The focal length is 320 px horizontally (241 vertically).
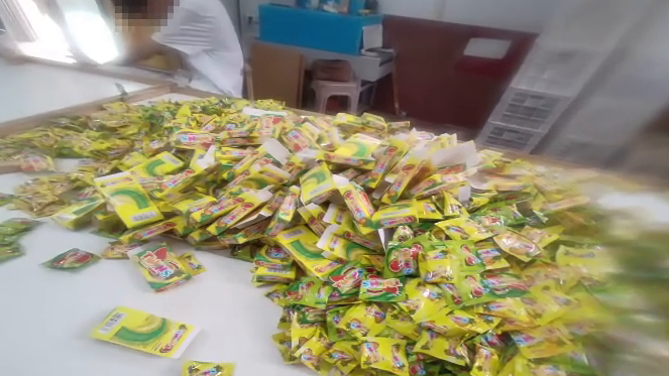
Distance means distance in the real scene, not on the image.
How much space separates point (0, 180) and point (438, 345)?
922 mm

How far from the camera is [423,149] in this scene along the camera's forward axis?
47.9 centimetres

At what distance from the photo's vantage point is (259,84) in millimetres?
3069

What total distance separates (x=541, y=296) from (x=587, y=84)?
99.70 inches

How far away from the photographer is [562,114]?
252.2 centimetres

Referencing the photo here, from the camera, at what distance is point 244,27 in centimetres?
350.3

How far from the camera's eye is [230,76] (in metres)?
1.81

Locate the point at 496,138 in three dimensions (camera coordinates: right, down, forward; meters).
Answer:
(1.283, -0.488, 2.744)

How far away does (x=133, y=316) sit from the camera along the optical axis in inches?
14.70

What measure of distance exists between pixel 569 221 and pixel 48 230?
2.851ft

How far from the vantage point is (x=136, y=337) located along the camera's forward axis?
34.9cm

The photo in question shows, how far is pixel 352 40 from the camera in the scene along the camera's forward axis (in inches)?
107.90

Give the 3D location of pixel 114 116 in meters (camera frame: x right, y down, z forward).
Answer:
(-0.671, -0.278, 1.035)

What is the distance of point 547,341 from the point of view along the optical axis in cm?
34.6

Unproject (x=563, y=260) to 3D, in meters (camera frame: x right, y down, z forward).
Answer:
(0.316, 0.136, 0.431)
